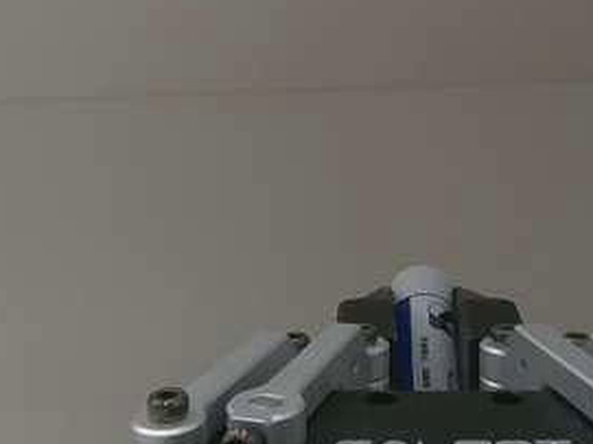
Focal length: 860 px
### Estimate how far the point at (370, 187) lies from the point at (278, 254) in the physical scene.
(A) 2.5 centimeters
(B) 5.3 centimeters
(B)

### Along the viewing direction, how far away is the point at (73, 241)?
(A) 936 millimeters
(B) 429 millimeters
(B)

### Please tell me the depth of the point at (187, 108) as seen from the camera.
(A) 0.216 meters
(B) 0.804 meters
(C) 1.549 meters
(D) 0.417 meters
(D)

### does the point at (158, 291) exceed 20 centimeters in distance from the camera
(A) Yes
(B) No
(A)

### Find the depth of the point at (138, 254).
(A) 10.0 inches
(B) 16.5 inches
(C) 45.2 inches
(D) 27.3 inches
(B)

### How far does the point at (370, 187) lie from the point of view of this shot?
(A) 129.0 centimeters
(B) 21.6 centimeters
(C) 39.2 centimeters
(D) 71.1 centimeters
(C)

